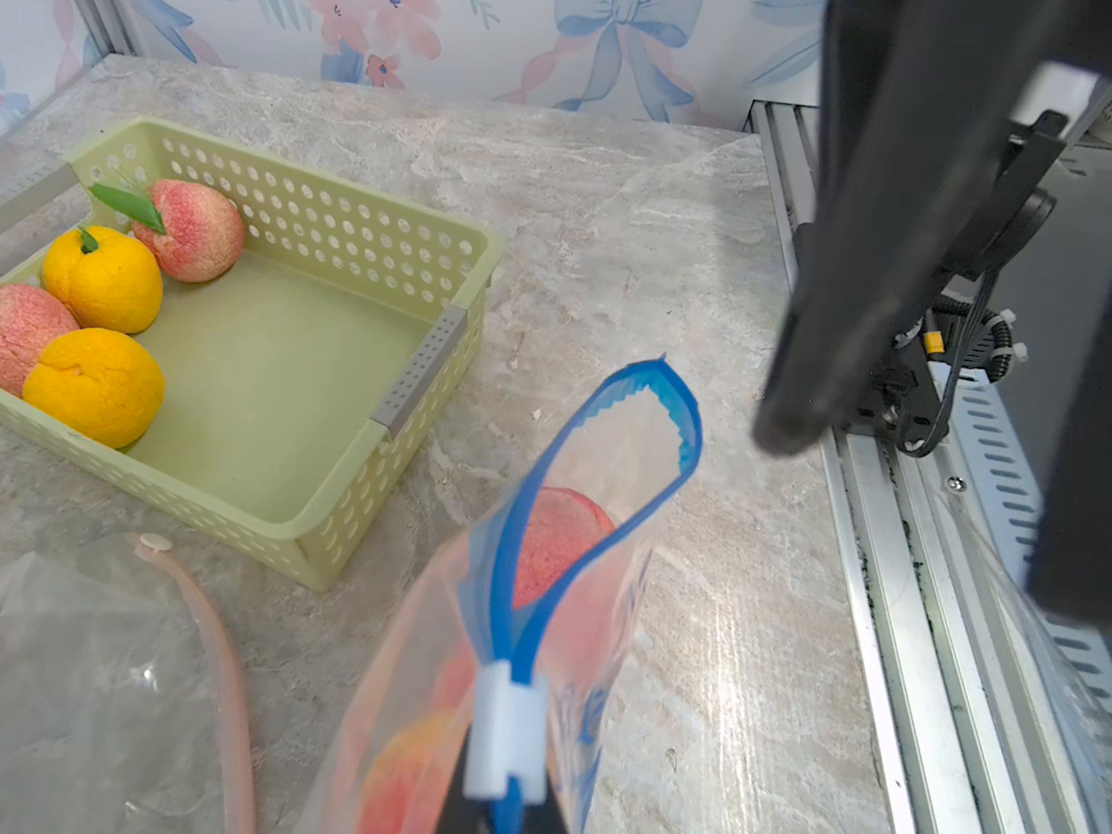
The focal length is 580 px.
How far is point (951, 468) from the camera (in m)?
0.357
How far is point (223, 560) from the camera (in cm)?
31.1
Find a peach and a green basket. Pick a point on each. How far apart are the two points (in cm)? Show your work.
Peach: at (197, 249), depth ≈ 39.1 cm
Green basket: at (317, 353), depth ≈ 39.2 cm
Gap in the image plane ≈ 10.5 cm
Depth gap = 39.2 - 39.1 = 0.1 cm
Distance = √(gap in the image plane² + depth gap²) = √(10.5² + 0.1²) = 10.5 cm
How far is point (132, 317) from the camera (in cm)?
38.1
